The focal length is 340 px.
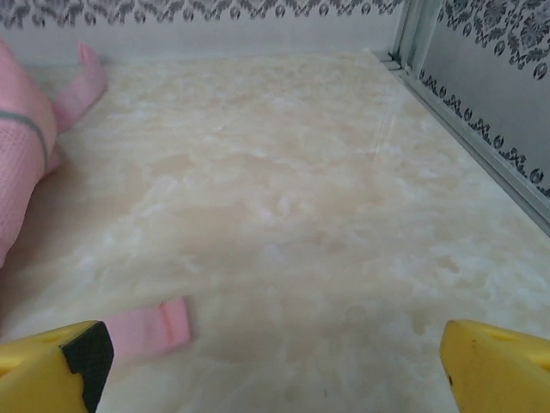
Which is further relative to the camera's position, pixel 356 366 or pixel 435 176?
pixel 435 176

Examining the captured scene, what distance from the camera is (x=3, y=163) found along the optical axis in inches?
7.13

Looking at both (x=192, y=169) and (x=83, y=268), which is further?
(x=192, y=169)

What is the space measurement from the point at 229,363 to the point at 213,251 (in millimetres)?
71

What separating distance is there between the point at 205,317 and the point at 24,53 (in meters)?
0.45

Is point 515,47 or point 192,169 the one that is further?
point 515,47

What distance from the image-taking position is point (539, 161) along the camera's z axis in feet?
1.05

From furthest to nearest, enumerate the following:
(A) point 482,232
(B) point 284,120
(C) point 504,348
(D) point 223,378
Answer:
(B) point 284,120 > (A) point 482,232 > (D) point 223,378 > (C) point 504,348

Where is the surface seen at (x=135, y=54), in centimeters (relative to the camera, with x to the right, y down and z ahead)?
(-18.7, -20.8, 44.8)

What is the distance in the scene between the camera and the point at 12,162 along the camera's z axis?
0.18 meters

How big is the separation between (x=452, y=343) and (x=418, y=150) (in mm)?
238

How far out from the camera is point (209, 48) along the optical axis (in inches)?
18.15

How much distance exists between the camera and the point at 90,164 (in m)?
0.28

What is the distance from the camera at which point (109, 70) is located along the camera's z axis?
0.41 meters

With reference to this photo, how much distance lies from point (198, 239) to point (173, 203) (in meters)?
0.04

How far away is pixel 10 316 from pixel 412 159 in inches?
11.74

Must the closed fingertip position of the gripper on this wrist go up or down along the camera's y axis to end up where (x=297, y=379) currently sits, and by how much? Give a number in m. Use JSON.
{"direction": "down", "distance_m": 0.046}

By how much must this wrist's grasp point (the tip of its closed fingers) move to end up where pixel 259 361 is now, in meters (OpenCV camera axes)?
(-0.009, 0.039, 0.073)

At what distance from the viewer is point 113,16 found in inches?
16.41

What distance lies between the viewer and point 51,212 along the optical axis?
0.24m

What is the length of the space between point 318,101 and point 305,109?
0.074 feet

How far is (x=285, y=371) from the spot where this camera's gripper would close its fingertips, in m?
0.08

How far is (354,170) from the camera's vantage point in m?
0.27

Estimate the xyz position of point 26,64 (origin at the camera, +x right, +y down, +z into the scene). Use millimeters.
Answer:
(-317, -184, 425)

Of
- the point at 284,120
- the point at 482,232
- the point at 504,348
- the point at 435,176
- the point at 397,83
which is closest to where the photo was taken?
the point at 504,348

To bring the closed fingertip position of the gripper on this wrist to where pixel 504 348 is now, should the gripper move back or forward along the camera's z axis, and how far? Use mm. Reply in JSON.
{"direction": "back", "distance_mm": 21}

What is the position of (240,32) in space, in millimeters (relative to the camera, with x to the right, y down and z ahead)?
(-47, -240, 454)
